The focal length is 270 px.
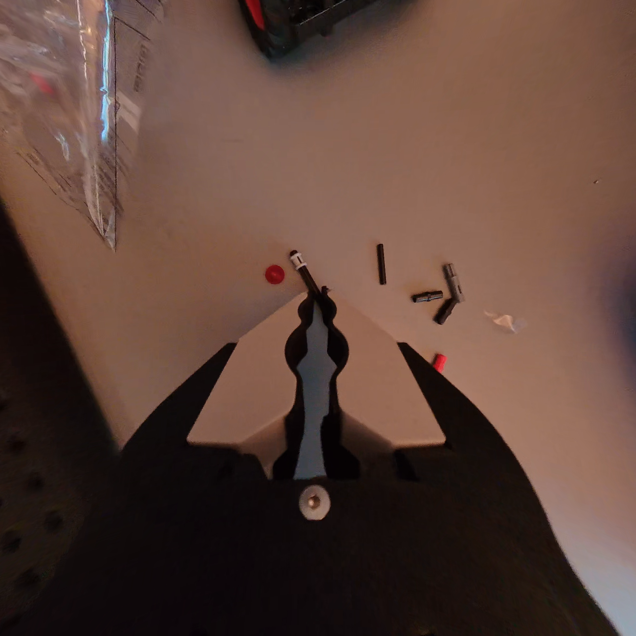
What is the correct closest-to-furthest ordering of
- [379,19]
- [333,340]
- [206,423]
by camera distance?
[206,423], [333,340], [379,19]

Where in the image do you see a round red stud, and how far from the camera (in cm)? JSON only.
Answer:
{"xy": [274, 274], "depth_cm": 15.7}

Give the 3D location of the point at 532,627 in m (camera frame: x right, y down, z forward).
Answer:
(0.030, 0.043, 0.037)

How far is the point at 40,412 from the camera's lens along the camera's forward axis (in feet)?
0.448

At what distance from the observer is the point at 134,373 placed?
15.6 cm

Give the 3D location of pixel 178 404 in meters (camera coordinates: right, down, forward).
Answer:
(-0.038, 0.023, 0.072)

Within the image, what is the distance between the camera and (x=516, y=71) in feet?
0.530

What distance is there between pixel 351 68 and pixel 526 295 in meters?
0.172

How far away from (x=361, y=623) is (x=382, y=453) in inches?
1.20

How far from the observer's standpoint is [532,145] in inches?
6.30

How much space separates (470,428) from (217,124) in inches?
7.86

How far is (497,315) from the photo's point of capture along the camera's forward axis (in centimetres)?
15.7

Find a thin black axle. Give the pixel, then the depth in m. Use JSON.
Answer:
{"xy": [306, 275], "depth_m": 0.155}

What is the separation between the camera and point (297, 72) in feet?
0.533

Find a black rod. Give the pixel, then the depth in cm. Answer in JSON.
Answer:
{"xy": [381, 264], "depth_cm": 15.6}

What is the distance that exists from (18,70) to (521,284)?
0.231m

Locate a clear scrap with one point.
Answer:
(502, 322)

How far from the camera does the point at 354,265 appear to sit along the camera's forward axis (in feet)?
0.521

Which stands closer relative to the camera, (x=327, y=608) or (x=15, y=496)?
(x=327, y=608)

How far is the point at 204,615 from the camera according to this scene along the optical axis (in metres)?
0.038

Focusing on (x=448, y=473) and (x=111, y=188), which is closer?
(x=448, y=473)
